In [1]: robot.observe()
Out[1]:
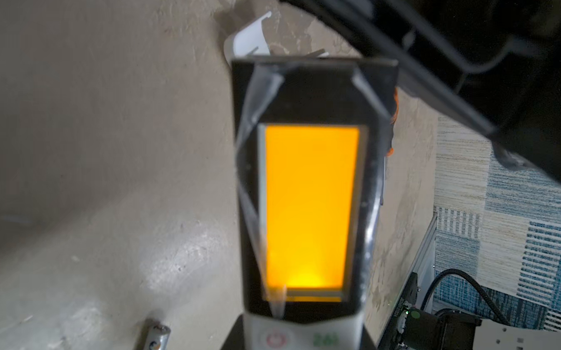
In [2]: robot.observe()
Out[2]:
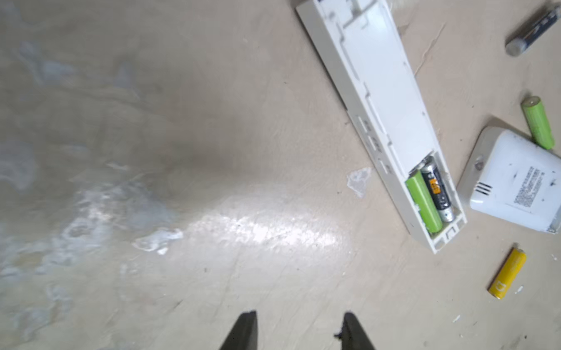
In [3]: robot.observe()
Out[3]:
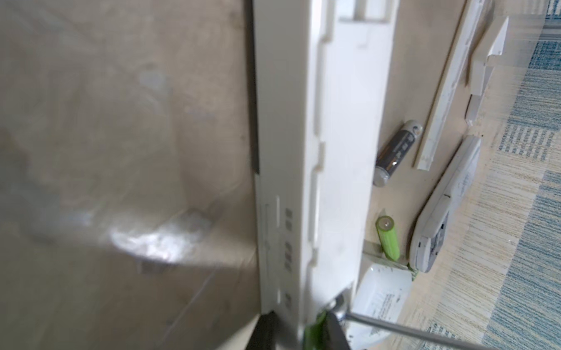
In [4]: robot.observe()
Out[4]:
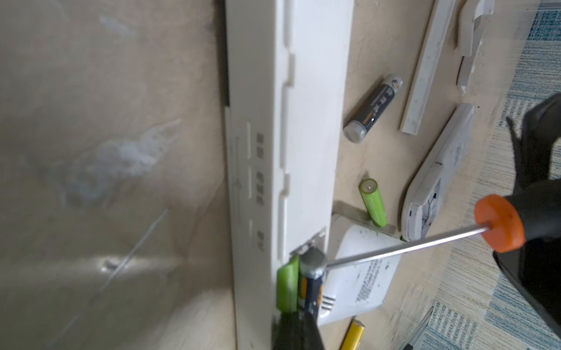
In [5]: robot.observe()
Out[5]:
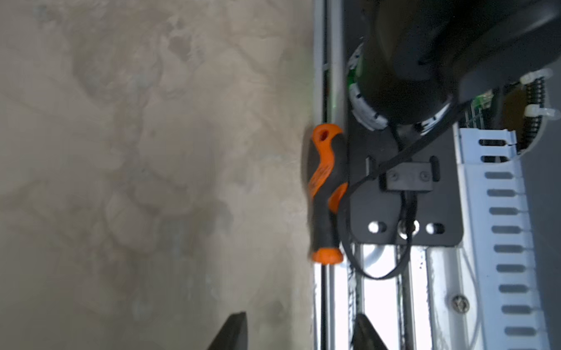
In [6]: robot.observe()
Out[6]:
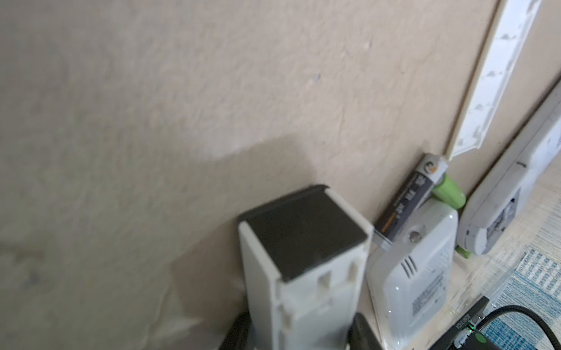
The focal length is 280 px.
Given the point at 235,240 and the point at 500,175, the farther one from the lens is the point at 500,175.
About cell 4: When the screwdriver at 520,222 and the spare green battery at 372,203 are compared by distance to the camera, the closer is the screwdriver.
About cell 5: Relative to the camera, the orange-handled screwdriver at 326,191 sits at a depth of 169 mm.
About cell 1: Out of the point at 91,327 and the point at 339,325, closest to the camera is the point at 339,325.
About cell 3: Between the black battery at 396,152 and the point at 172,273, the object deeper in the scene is the black battery at 396,152.
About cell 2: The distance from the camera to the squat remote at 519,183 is 182 mm.
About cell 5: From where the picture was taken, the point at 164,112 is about 197 mm away.
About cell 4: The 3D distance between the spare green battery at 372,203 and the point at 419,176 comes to 92 mm.
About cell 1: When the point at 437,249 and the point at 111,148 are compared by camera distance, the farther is the point at 437,249.
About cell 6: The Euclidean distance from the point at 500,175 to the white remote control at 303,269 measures 168 mm.
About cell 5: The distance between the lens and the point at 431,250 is 167 mm.
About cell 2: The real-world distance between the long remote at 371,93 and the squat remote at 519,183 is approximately 143 mm.
